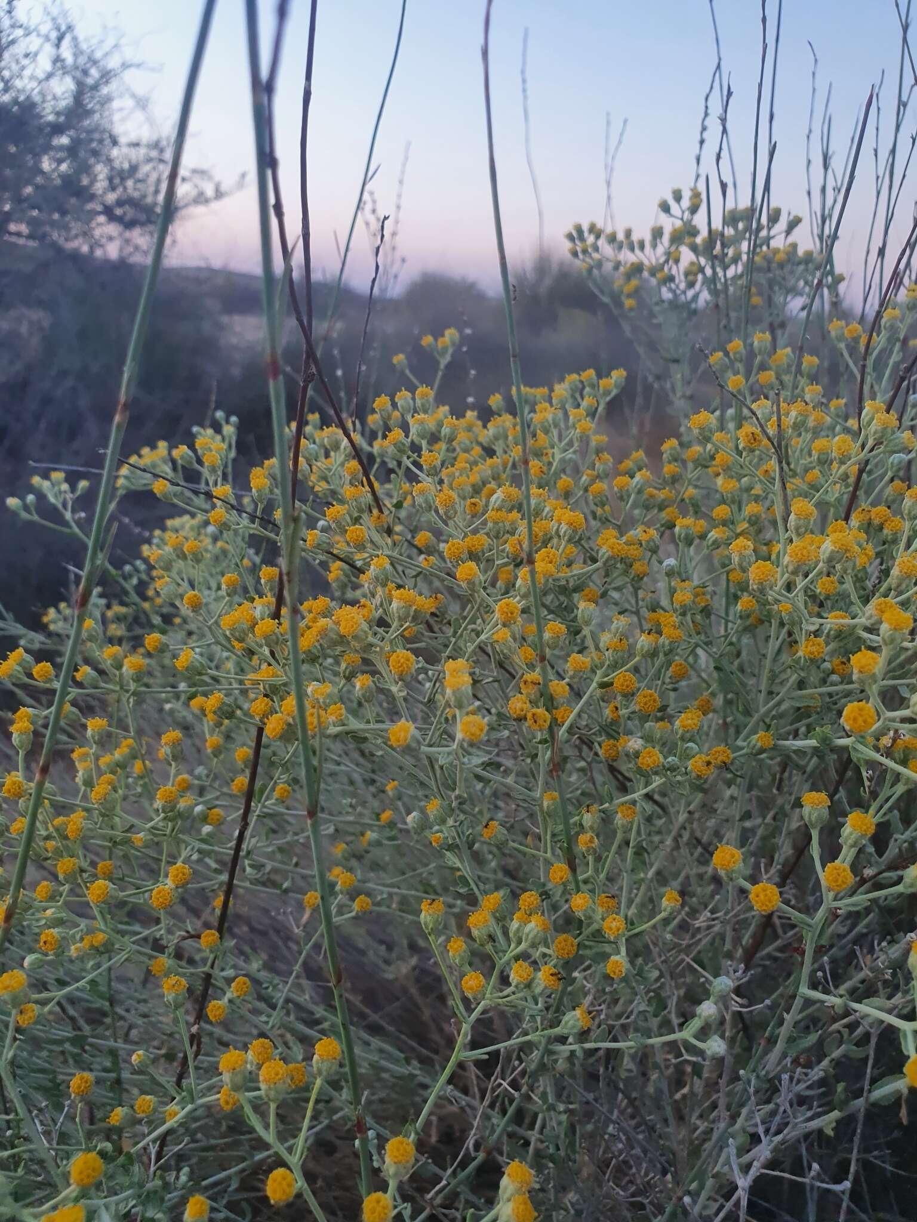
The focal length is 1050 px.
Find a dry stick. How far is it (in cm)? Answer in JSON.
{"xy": [829, 247], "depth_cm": 48.3}
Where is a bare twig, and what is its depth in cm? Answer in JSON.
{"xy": [366, 323], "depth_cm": 43.1}
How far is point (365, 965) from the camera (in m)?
0.61
